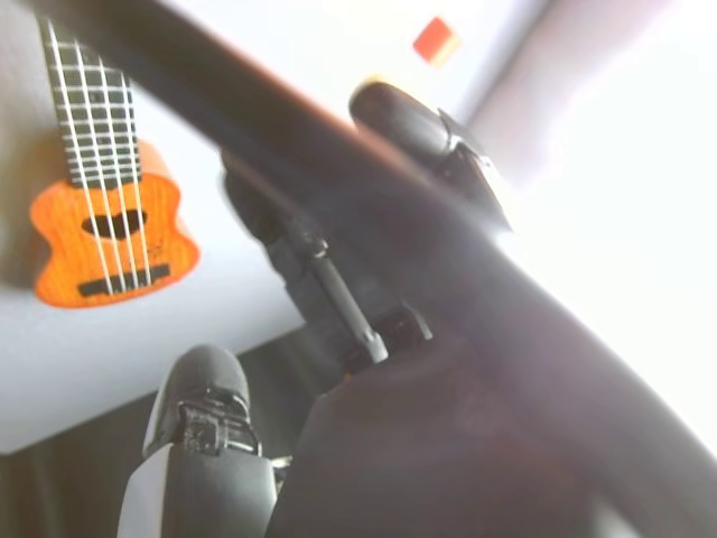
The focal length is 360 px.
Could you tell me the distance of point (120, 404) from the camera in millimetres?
572

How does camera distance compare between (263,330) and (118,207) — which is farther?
(263,330)

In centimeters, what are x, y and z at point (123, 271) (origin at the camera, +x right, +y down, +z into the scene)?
(-18.5, -0.5, 26.2)

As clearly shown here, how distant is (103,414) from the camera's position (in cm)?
56.8

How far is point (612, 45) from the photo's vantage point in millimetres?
305

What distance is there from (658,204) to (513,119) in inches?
6.34

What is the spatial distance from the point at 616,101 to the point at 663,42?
51 millimetres

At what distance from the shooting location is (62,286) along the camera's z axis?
0.242m

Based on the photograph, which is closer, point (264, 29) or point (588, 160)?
point (264, 29)

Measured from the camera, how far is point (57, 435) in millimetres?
544

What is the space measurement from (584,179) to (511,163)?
0.077 metres

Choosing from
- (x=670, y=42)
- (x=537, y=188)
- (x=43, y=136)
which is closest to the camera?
(x=43, y=136)

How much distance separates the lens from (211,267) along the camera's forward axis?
395 millimetres

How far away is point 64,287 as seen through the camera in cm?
24.4

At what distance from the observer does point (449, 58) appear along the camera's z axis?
312mm

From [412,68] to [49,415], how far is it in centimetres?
59.5

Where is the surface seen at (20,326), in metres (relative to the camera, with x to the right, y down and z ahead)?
(-0.303, 0.040, 0.300)

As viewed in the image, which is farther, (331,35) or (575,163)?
(575,163)

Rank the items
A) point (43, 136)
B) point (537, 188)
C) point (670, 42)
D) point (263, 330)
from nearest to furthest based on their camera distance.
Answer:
point (43, 136) < point (670, 42) < point (537, 188) < point (263, 330)

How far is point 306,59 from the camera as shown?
0.243m

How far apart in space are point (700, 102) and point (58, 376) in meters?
0.675

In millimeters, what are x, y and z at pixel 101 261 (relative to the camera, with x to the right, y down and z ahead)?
(-188, -12, 244)

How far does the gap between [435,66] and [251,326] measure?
19.39 inches
